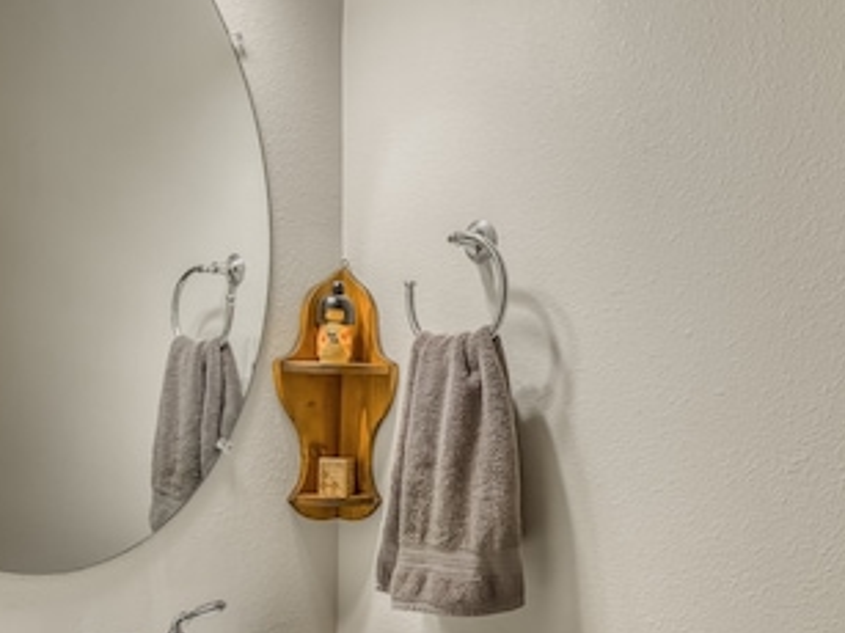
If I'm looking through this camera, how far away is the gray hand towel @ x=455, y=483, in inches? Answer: 46.6 inches.
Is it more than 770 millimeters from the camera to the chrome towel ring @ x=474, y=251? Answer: Yes.
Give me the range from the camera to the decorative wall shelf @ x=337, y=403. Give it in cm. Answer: 140.6 centimeters.
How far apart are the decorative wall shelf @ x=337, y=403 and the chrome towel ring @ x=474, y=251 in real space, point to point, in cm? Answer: 31.6 centimeters.
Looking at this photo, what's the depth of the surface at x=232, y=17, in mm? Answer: 1302 millimeters.
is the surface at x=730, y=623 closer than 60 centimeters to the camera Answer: No.
